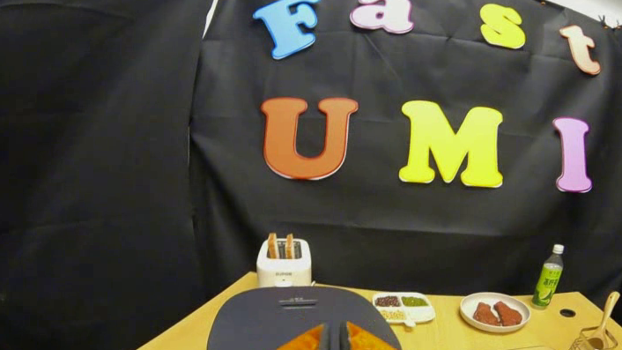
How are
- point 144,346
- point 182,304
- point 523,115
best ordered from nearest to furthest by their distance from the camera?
point 144,346 < point 523,115 < point 182,304

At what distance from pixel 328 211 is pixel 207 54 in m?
0.81

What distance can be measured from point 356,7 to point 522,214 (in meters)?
0.99

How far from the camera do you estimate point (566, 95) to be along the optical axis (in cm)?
62.8

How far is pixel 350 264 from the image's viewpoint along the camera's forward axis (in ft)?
2.73

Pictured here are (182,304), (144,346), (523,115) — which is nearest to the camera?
(144,346)

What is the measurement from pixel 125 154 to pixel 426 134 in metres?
0.93

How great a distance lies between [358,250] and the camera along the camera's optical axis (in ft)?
2.72

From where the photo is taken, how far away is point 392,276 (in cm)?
79.9

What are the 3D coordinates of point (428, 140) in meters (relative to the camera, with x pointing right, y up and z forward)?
(0.354, 0.126, 0.800)

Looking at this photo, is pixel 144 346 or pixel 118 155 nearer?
pixel 144 346

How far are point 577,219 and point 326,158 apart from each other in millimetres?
875

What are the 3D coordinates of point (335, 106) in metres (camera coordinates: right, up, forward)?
(0.073, 0.250, 0.870)

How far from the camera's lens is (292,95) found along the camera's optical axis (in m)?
0.90

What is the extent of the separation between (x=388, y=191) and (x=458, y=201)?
22.1 cm

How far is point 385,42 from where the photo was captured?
2.762 feet

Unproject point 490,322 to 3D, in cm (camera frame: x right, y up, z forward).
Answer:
(36.9, -34.4, 42.1)

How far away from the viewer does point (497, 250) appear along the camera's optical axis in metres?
0.70

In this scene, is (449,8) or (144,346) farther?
(449,8)

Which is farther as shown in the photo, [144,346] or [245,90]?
[245,90]

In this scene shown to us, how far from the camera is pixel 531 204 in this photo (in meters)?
0.67

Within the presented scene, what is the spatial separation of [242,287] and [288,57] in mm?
849

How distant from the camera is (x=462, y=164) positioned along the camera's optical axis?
30.41 inches
